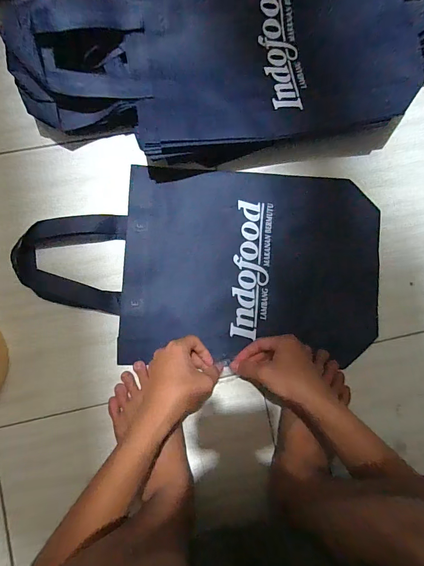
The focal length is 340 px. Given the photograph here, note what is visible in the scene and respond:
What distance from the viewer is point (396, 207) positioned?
0.546 m

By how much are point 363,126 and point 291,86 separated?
0.407 ft

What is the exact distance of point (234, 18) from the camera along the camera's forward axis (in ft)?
1.638

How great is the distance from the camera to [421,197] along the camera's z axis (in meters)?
0.553

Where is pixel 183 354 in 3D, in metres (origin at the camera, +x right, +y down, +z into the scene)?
(-0.036, 0.091, 0.428)

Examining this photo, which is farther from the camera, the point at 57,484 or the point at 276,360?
the point at 57,484

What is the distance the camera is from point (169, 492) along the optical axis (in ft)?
1.321

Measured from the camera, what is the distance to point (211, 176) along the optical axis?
20.43 inches

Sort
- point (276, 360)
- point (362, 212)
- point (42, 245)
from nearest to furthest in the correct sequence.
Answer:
point (276, 360), point (42, 245), point (362, 212)

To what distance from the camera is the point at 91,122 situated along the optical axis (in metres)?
0.484

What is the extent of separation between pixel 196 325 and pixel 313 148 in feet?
1.053

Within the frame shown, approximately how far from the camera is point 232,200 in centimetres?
52.5

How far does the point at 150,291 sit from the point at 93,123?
0.261 m

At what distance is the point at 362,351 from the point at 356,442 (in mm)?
182

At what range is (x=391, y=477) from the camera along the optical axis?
356 mm

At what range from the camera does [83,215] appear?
0.498 metres

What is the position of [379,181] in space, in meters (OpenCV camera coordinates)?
(0.271, -0.164, 0.547)

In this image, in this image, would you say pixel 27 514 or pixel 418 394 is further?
pixel 418 394

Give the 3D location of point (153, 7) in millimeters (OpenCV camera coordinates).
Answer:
(-83, -391, 473)

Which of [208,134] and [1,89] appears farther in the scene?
[1,89]

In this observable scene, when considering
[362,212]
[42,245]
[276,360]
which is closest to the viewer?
[276,360]

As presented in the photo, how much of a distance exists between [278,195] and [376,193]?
163mm

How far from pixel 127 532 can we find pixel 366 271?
46.3 centimetres
